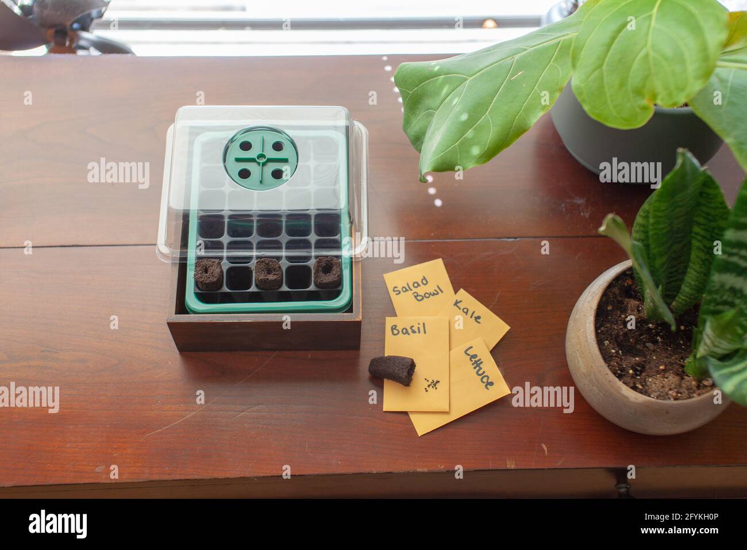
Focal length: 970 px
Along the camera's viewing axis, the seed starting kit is 84 cm out.
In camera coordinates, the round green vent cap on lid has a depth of 85 cm.
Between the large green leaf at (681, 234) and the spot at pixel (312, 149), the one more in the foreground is the large green leaf at (681, 234).
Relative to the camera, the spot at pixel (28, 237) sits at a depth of 88 cm.
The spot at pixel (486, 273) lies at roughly 88 cm from the camera.
